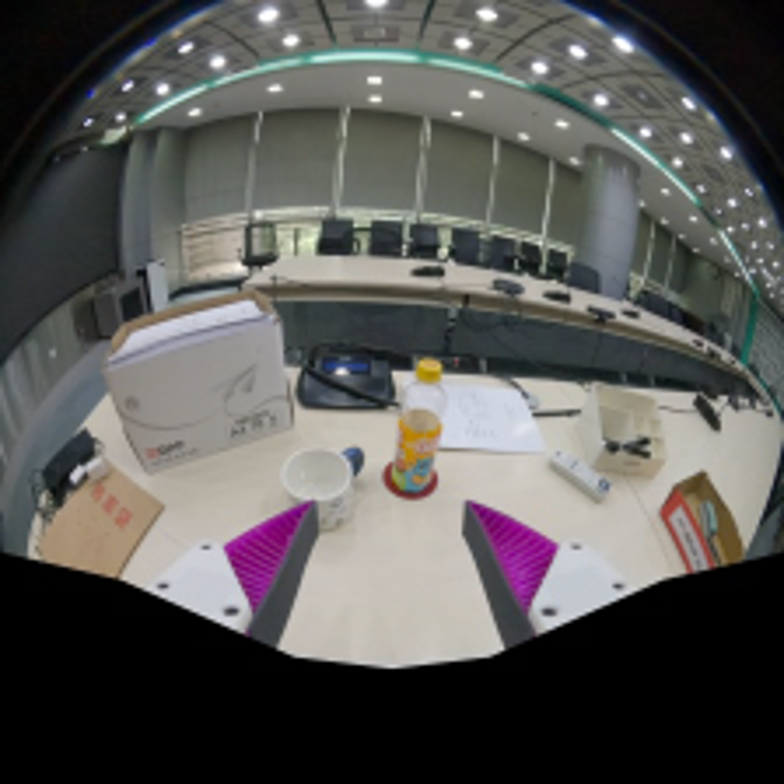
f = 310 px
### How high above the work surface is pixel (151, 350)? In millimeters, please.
It's 222 mm up.

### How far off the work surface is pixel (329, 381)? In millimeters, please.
It's 42 mm up.

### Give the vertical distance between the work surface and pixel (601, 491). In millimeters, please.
Its height is 25 mm.

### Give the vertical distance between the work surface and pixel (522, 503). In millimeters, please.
It's 0 mm up.

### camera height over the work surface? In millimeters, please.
The camera is at 385 mm.

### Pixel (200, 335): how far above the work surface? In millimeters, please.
It's 223 mm up.

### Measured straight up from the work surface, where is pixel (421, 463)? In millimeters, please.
Its height is 74 mm.

